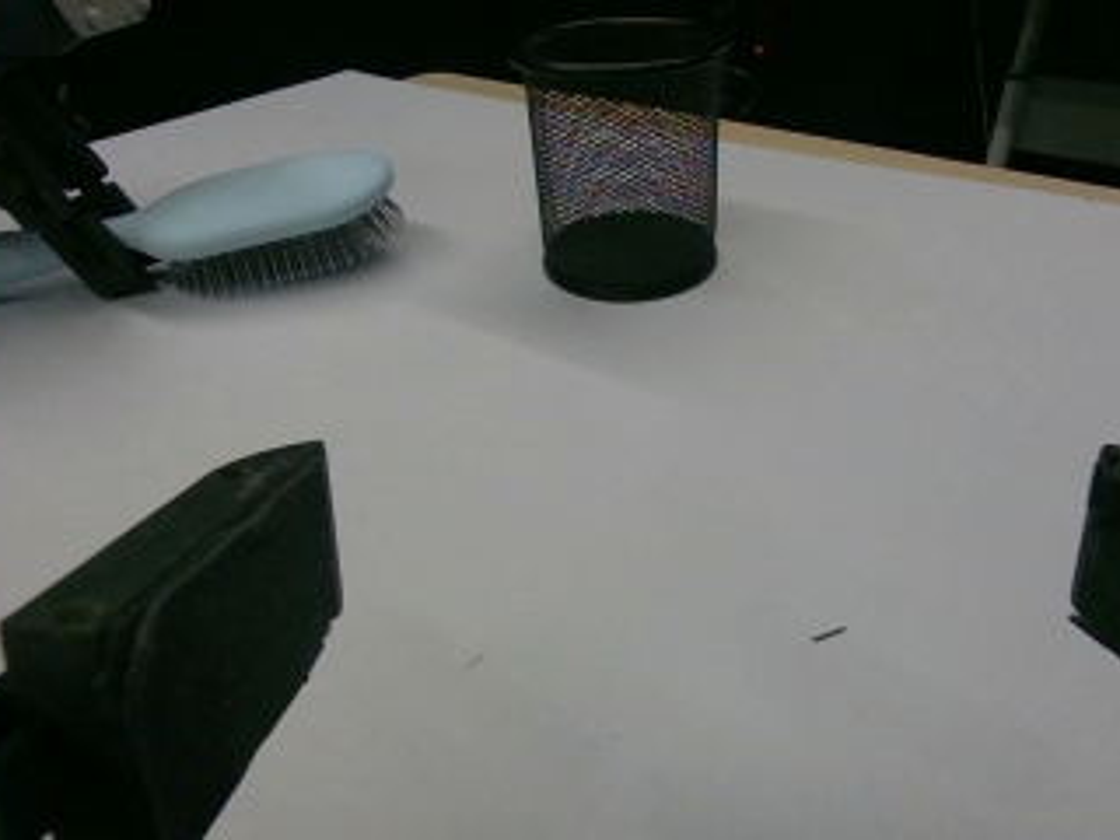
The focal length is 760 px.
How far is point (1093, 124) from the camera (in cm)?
147.2
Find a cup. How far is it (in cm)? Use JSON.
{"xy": [624, 75], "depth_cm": 27.4}
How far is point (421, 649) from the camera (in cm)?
19.9
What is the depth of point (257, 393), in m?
0.291
